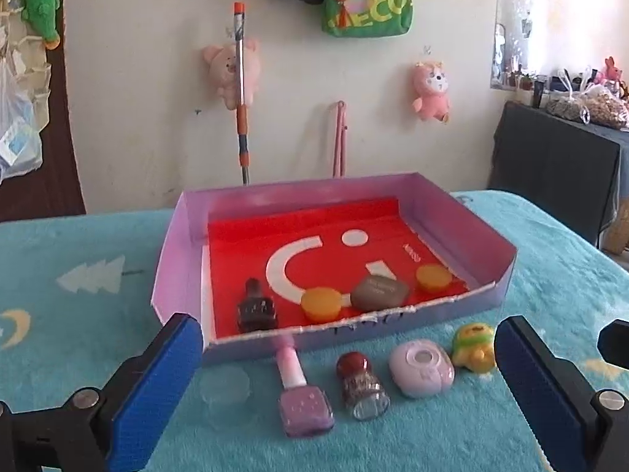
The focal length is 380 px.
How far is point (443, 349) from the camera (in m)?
0.303
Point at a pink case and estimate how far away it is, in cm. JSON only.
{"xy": [421, 368], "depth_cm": 25.5}
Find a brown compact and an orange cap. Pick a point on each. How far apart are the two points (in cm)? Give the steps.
Brown compact: pixel (378, 293), depth ≈ 34.2 cm
Orange cap: pixel (322, 304), depth ≈ 32.7 cm
Difference across the image ≈ 5.1 cm
Depth difference = 34.2 − 32.7 = 1.5 cm
Total distance = √(difference across the image² + depth difference²) = √(5.1² + 1.5²) = 5.3 cm
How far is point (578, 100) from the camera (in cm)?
132.7
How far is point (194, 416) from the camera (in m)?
0.227
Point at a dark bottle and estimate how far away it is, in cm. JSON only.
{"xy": [256, 307], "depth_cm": 31.2}
